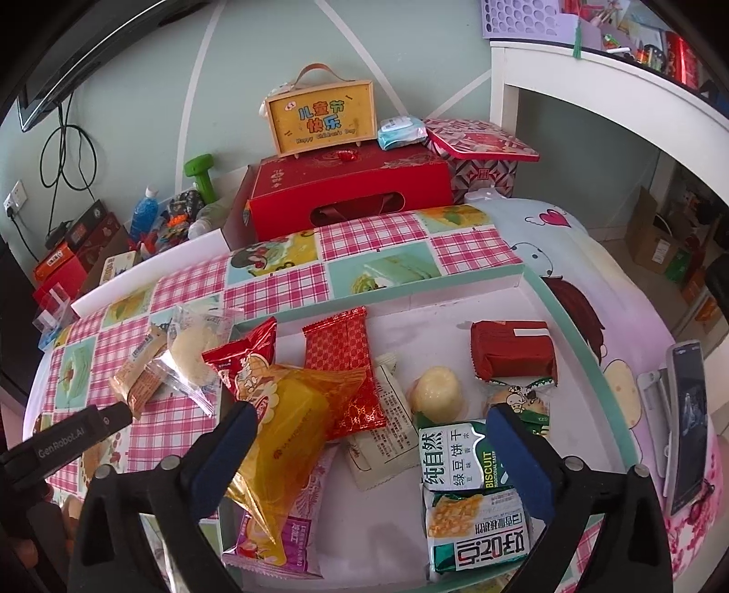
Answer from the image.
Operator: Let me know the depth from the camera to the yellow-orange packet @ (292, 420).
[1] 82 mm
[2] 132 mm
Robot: [2] 132 mm
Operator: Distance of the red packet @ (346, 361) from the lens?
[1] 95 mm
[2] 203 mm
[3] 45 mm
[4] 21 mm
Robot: [2] 203 mm
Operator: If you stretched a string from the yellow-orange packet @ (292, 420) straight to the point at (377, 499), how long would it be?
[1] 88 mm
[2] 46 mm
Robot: [1] 88 mm
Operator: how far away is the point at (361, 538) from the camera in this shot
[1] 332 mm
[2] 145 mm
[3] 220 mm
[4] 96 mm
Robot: [2] 145 mm
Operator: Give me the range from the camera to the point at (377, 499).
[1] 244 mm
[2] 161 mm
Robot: [2] 161 mm
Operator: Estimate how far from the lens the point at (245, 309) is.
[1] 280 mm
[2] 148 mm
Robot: [1] 280 mm
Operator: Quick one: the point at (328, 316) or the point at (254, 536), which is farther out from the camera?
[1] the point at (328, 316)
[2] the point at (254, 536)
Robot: [1] the point at (328, 316)
